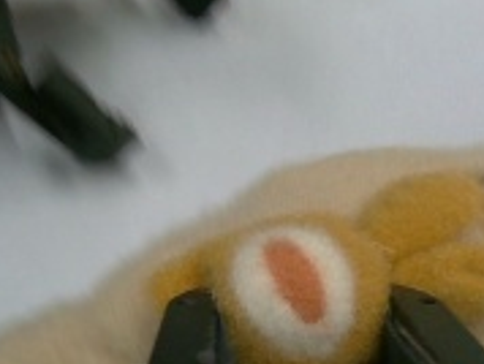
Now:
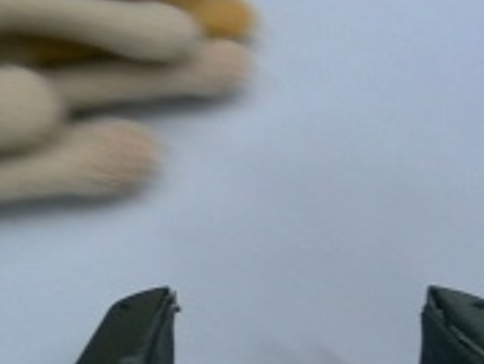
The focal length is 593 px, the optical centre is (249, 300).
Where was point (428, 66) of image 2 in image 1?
out of view
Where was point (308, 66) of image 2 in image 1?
out of view
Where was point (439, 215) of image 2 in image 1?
out of view
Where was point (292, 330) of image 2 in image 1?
out of view
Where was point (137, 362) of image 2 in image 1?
on the gripper
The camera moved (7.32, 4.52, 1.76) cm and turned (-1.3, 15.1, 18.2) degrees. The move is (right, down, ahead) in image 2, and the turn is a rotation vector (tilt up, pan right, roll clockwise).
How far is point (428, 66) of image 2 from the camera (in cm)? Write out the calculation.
Match in image 1: out of view, so can't triangulate
Depth by eye ~ 18.0 cm
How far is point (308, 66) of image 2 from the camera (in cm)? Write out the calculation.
Match in image 1: out of view, so can't triangulate
Depth by eye ~ 18.0 cm
